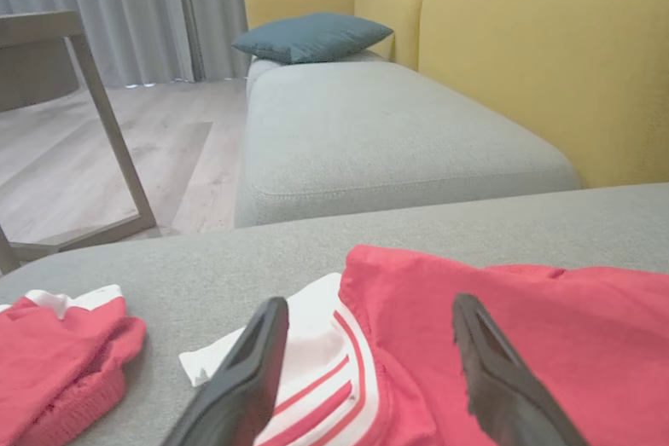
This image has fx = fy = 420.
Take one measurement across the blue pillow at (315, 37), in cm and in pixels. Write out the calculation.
True span ≈ 64.5 cm
Edges: (233, 43), (391, 32)
Span in the image = sqrt((391 - 233)^2 + (43 - 32)^2) = 158 px
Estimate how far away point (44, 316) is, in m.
0.25
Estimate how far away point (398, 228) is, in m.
0.41
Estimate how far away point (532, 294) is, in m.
0.22
